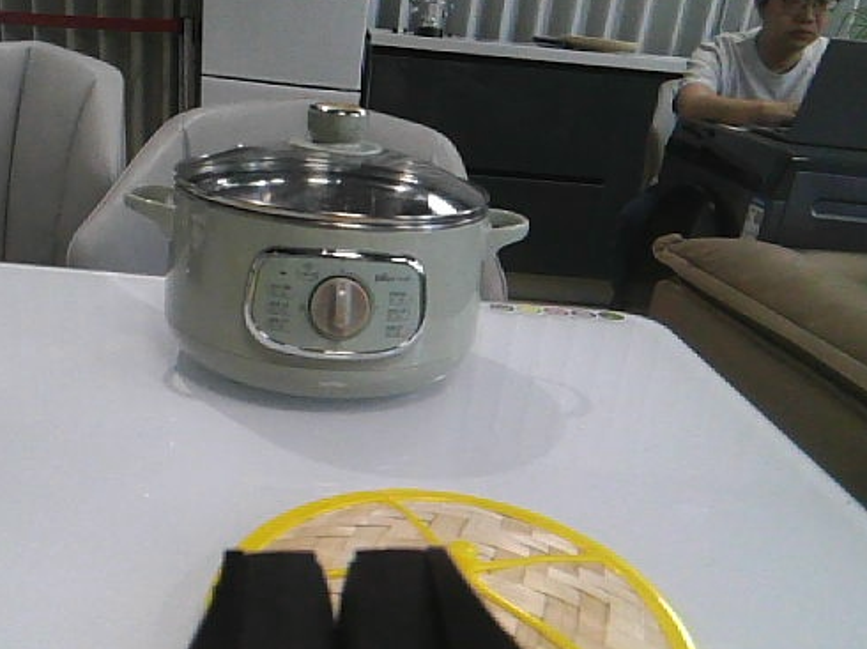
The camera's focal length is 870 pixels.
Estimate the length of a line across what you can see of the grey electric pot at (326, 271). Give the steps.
Actual size: about 25.0 cm
Edge pixels: (177, 168), (462, 356)
Size in pixels = sqrt((462 - 177)^2 + (356 - 168)^2) = 341 px
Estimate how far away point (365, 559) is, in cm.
11.7
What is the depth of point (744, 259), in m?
1.520
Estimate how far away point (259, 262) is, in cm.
57.1
